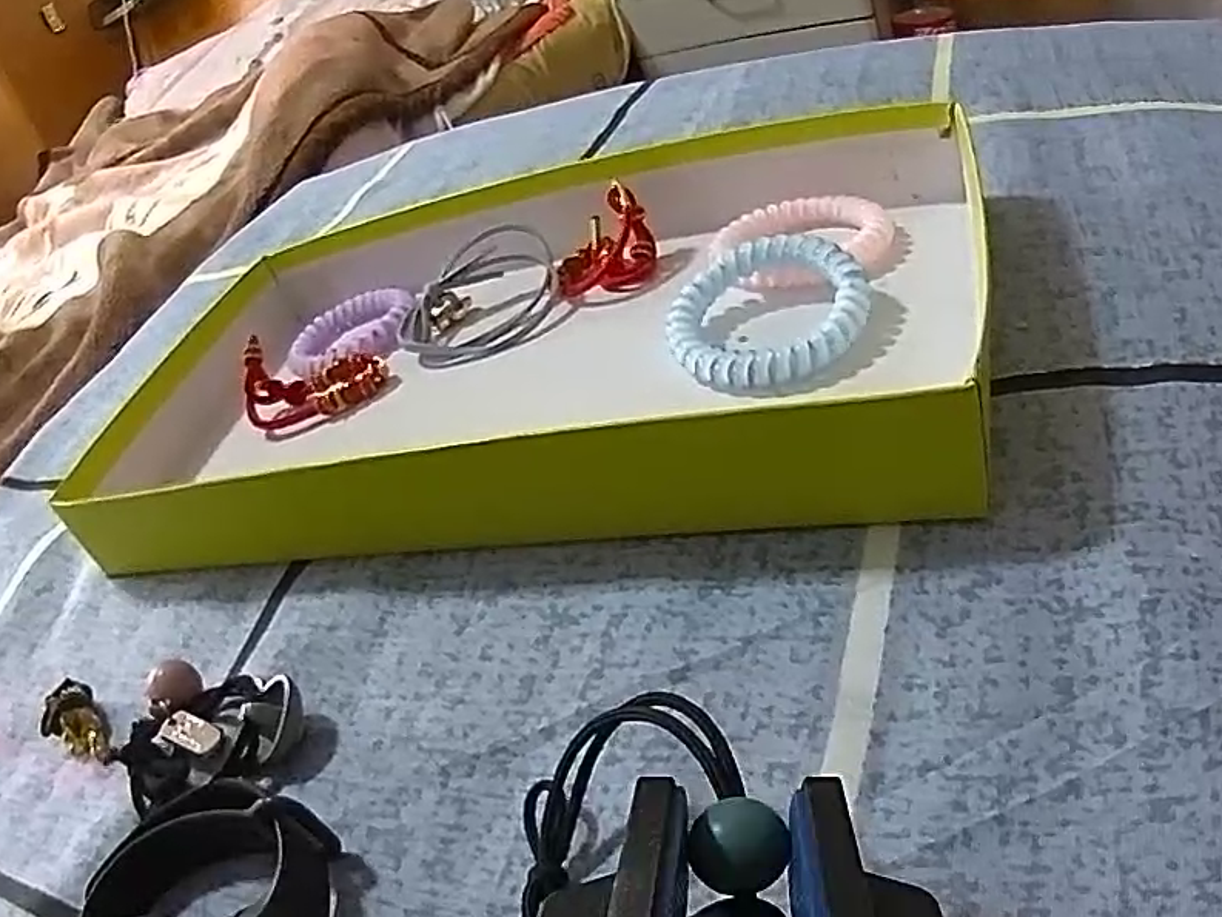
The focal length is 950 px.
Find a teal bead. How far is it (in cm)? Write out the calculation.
Position in the image: (738, 840)
Endpoints: (738, 797), (738, 896)
Size in pixels = 896 − 797 = 99 px
Actual size ≈ 1.3 cm
Distance from the camera = focal length × actual size / size in pixels = 950 × 1.3 / 99 = 12.5 cm
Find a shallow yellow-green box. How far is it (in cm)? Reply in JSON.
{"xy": [567, 436], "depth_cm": 18.3}
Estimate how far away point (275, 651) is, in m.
0.212
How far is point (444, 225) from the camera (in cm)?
31.8
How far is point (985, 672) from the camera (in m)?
0.160
